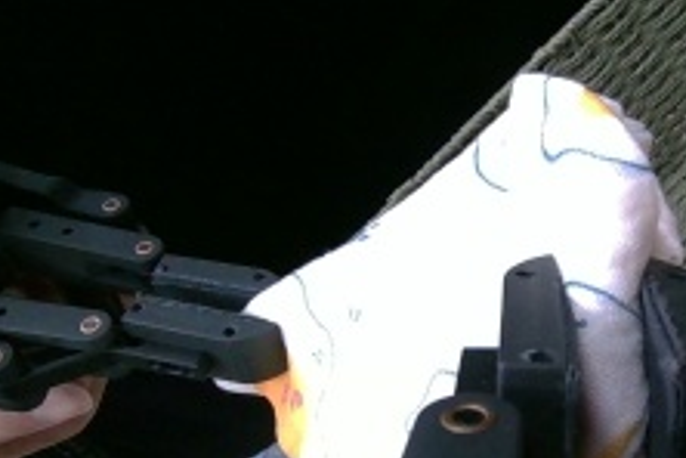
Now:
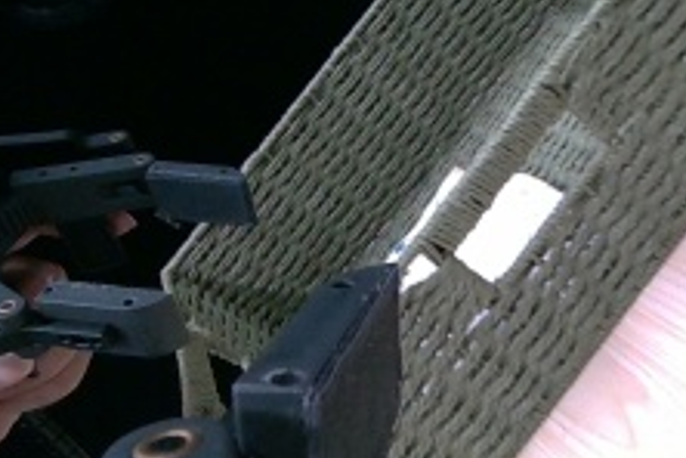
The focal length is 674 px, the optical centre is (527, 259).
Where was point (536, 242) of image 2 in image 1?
out of view
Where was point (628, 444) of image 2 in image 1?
out of view
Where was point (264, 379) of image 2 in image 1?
on the gripper
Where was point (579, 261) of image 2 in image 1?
out of view
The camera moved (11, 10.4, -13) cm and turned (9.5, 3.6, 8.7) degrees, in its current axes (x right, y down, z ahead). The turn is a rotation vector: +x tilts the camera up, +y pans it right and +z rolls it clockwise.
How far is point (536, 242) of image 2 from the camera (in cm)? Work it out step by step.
Same point in image 1: out of view, so can't triangulate
Estimated depth ≈ 30.5 cm
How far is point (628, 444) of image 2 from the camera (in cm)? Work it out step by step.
Same point in image 1: out of view, so can't triangulate
Estimated depth ≈ 30.5 cm
